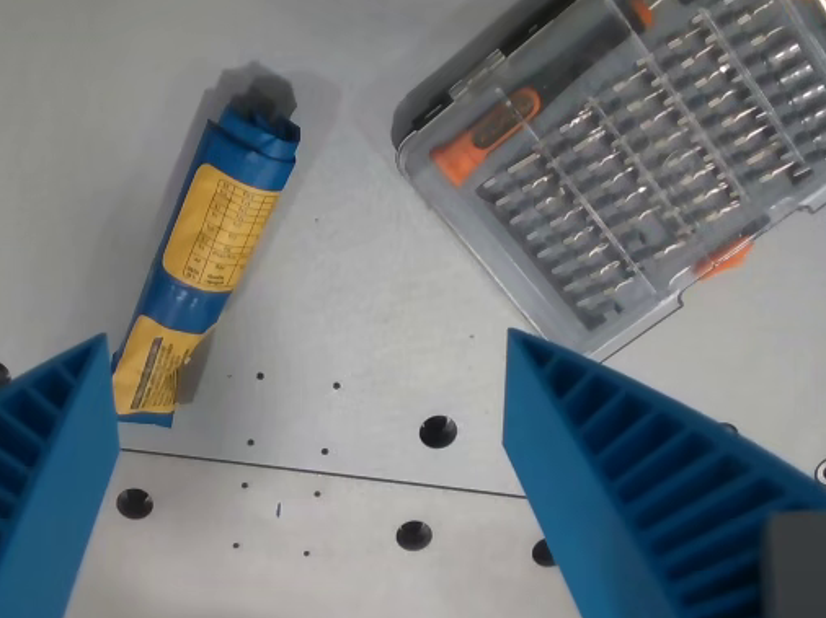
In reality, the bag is 35 mm wide.
